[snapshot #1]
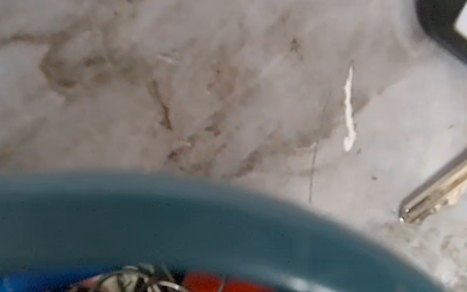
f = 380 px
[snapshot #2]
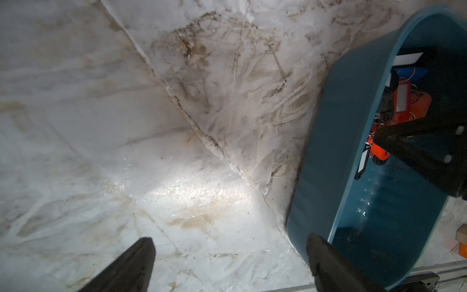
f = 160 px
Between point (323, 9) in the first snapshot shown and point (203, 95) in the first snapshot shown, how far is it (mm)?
32
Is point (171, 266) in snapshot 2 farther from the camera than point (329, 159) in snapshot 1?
Yes
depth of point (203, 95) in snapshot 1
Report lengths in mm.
88
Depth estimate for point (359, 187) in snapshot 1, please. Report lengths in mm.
96
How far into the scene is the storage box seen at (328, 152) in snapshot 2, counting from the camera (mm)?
149
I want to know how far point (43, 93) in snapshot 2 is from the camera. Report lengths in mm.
109
